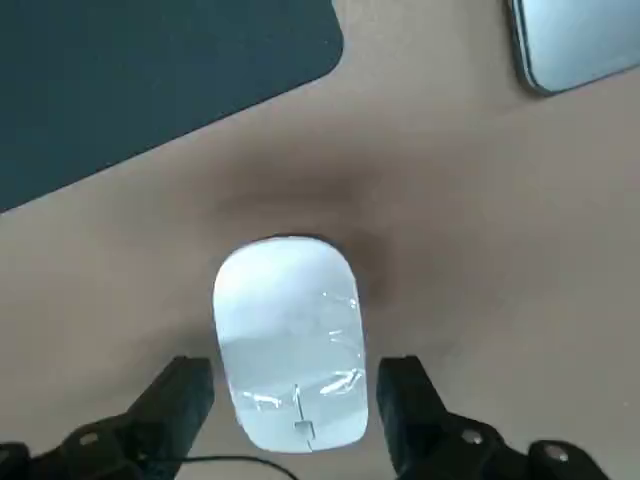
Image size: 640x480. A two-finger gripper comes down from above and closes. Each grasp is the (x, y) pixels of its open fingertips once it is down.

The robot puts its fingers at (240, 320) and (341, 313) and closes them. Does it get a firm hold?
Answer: No

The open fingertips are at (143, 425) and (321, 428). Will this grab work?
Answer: No

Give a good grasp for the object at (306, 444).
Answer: [[203, 347], [387, 331]]

